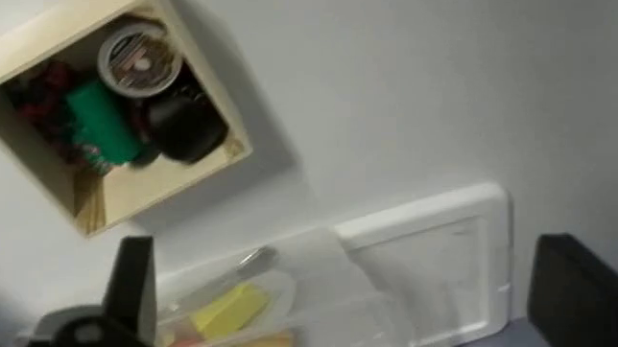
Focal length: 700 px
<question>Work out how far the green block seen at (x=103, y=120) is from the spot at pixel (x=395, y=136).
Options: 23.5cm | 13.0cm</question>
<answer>23.5cm</answer>
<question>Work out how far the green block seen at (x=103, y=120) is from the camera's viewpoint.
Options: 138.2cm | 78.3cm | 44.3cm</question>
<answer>44.3cm</answer>
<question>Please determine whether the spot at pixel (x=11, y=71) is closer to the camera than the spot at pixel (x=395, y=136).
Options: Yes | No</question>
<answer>Yes</answer>
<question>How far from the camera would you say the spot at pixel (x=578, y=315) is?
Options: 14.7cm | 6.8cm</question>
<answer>14.7cm</answer>
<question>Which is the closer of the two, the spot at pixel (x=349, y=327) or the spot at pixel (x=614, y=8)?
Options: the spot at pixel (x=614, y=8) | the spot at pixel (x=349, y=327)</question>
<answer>the spot at pixel (x=614, y=8)</answer>
